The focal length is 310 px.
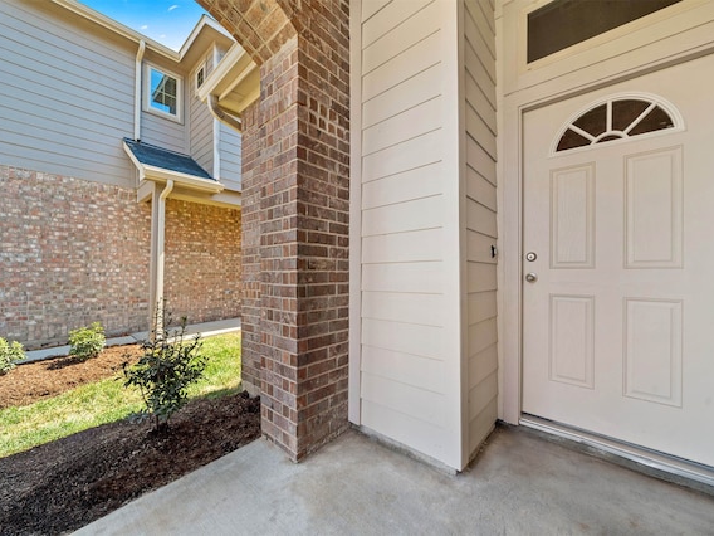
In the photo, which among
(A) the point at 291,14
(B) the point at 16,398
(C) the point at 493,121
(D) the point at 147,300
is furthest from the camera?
(D) the point at 147,300

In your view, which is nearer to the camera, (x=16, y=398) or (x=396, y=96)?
(x=396, y=96)

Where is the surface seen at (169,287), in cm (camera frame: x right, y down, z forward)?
(-339, 35, 552)

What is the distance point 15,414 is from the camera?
2.51 meters

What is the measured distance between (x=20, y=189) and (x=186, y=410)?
4.53 metres

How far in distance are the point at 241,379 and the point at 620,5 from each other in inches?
145

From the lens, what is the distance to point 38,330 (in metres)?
4.42

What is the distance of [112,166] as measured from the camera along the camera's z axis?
5.15 m

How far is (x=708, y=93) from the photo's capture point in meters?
1.44

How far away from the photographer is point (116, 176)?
518 cm

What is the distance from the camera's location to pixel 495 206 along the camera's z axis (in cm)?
199

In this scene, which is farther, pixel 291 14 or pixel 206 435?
pixel 206 435

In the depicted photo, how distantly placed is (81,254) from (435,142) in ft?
18.7

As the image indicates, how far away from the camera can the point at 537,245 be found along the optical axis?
190 cm

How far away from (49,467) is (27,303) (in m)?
3.93

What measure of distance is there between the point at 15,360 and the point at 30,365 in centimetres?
18

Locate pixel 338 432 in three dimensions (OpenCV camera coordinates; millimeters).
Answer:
(-113, 1014, 1888)

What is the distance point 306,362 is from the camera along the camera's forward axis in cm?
169

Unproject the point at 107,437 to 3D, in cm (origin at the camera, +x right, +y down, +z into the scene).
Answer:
(-169, 114, 207)

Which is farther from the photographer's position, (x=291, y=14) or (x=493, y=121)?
(x=493, y=121)

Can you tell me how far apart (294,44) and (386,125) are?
2.16 ft

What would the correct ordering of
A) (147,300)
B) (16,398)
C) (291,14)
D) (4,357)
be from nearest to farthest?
(291,14)
(16,398)
(4,357)
(147,300)

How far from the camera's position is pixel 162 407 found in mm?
1981
